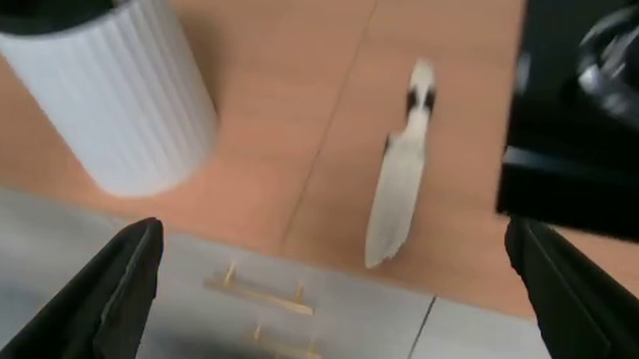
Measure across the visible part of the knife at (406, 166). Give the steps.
Real span: about 4.1 cm
Edges: (383, 161), (424, 170)
Apparent span = sqrt((424 - 383)^2 + (170 - 161)^2) = 42 px
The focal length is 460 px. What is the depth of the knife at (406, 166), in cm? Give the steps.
Depth = focal length * real span / apparent span = 460 * 4.1 / 42 = 44.9 cm
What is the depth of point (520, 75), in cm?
50.3
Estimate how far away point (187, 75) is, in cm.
44.0
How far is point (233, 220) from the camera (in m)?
0.461
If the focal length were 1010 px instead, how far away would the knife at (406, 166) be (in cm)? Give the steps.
Depth = focal length * real span / apparent span = 1010 * 4.1 / 42 = 98.6 cm
